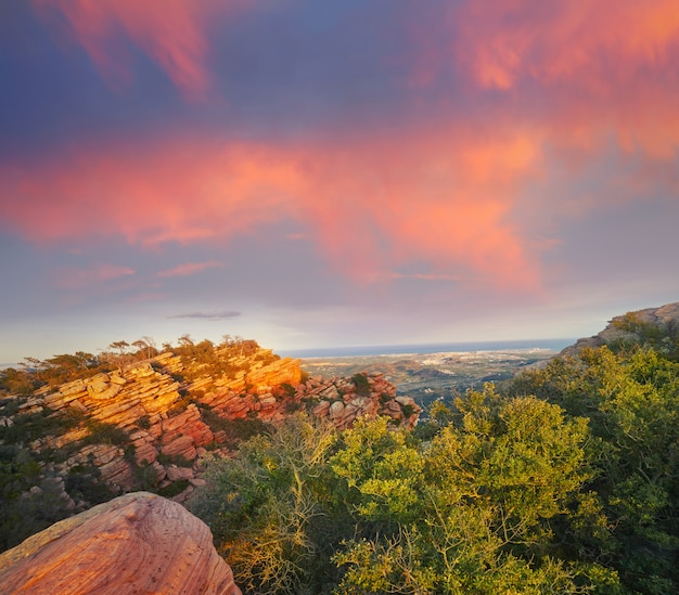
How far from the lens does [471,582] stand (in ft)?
33.2

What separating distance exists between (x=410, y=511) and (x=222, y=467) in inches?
589

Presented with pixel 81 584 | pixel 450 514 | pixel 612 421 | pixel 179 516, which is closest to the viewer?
pixel 81 584

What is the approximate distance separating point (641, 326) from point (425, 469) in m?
47.1

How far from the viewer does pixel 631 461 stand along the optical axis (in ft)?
59.5

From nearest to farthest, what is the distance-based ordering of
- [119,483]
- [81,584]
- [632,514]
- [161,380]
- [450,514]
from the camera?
[81,584] < [450,514] < [632,514] < [119,483] < [161,380]

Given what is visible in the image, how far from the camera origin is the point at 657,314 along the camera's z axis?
50219 mm

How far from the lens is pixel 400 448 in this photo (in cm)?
1677

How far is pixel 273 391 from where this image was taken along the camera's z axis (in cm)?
5306

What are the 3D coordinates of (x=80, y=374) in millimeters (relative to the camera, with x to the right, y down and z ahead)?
(-35802, 10658, 45062)

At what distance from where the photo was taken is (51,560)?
7715mm

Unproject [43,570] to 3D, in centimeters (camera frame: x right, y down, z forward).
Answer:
(-681, 630, 750)

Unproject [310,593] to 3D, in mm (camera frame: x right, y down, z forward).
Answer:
(-1194, 12298, 13523)

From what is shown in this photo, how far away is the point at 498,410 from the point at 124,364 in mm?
53166

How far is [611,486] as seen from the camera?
58.7 ft

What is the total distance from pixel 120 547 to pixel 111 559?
11.9 inches

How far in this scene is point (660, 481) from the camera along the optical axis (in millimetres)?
15984

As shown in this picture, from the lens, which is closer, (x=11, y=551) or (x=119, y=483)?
(x=11, y=551)

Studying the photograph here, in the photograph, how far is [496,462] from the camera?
1390 cm

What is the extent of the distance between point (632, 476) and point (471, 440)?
869 centimetres

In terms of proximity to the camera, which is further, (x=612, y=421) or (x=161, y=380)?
(x=161, y=380)

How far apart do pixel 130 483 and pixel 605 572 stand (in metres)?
37.7
